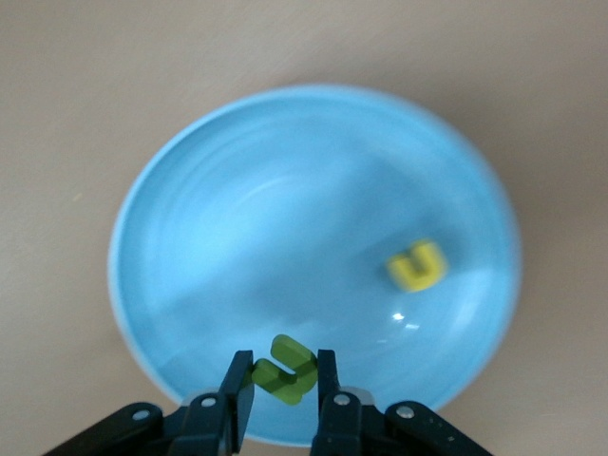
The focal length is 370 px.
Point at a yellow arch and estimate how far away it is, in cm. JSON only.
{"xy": [417, 265], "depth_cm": 19.4}
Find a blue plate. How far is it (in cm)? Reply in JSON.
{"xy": [238, 218], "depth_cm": 19.1}
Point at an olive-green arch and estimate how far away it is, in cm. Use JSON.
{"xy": [303, 379], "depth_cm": 14.9}
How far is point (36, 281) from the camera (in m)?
0.21
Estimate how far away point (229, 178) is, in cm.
18.1
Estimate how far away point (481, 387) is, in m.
0.23
